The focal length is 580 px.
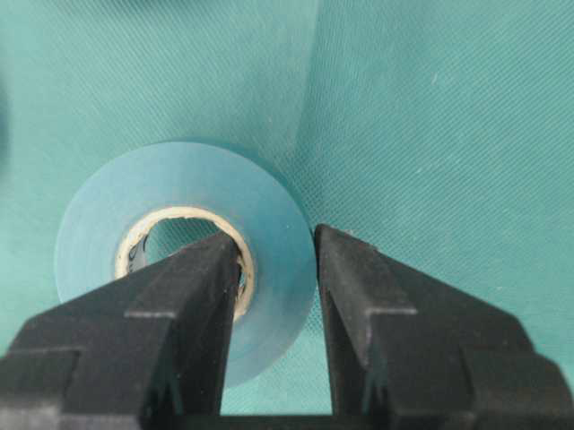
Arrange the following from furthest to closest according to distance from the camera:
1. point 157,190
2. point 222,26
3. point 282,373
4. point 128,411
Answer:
point 282,373 → point 222,26 → point 157,190 → point 128,411

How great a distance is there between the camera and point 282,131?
186 millimetres

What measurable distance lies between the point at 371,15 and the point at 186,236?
88mm

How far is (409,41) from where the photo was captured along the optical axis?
179 mm

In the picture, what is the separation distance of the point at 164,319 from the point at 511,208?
137 mm

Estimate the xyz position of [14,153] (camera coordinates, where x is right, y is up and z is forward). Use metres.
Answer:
(-0.088, 0.023, 0.189)

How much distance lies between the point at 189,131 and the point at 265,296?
0.07 metres

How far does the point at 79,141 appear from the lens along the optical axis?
0.19 meters

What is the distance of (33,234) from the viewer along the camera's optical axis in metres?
0.20

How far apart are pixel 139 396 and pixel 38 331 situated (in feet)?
0.06

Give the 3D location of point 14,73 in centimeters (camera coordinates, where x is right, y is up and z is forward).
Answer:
(-8.5, 4.7, 18.3)

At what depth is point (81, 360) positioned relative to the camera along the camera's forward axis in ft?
0.26

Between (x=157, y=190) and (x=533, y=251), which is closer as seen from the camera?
(x=157, y=190)

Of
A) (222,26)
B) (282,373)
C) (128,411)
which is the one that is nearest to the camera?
(128,411)

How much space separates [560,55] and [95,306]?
0.16m

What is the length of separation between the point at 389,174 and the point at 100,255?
9.3 centimetres

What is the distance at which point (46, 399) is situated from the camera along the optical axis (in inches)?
3.06

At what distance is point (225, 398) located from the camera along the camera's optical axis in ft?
0.68

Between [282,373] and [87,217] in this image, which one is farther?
[282,373]

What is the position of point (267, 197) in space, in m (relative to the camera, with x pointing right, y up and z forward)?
(-0.004, 0.006, 0.142)

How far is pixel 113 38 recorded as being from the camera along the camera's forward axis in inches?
7.10

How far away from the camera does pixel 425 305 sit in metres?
0.09

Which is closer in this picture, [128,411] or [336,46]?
[128,411]
